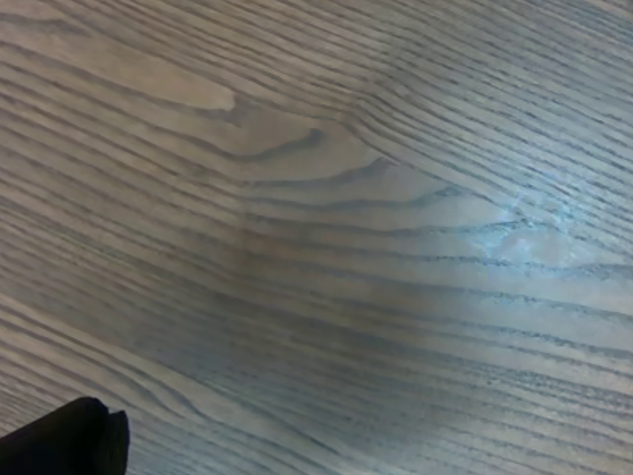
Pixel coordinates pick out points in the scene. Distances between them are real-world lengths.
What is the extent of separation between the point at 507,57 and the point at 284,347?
0.154 m

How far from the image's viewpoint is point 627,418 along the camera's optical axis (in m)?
0.204

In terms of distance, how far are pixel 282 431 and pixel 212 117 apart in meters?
0.139

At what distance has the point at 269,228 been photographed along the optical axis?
223mm

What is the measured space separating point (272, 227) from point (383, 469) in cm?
11.6

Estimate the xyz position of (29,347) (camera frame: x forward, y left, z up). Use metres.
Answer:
(0.240, 0.128, -0.050)

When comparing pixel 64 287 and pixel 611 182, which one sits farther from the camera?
pixel 64 287

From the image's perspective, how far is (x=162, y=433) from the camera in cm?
23.3

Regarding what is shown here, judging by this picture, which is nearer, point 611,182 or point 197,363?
point 611,182

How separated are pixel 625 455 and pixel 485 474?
0.198 feet

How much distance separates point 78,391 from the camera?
23.8 centimetres

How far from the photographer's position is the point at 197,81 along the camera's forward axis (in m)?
0.226

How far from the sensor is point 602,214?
203 millimetres

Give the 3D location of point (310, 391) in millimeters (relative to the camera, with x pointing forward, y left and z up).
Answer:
(223, 2, -67)

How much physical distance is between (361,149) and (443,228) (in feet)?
0.157

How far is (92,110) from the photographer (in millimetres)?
233

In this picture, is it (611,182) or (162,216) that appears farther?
(162,216)

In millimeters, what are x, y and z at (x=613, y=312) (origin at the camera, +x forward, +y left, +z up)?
(204, -125, -32)

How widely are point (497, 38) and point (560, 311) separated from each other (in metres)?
0.116

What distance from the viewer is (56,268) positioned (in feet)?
0.779

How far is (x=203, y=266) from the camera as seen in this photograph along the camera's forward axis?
0.748 feet
